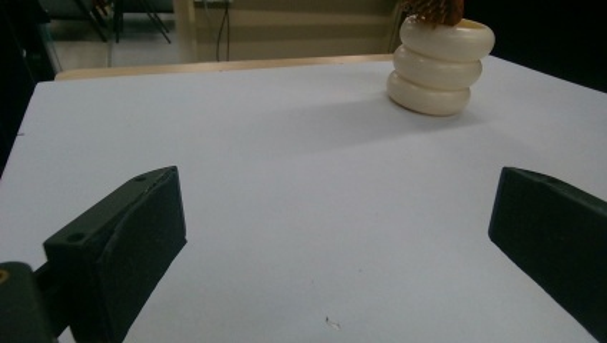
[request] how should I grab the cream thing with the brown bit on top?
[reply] Grip it gently around the sides and keep it upright so the brown part on top doesn't fall off.
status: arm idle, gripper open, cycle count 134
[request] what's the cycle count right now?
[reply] The cycle count is 134.
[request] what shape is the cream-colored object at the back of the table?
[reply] It looks like a stack of three rounded rings.
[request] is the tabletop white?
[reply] Yes, the tabletop is white.
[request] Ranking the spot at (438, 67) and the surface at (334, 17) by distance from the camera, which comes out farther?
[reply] the surface at (334, 17)
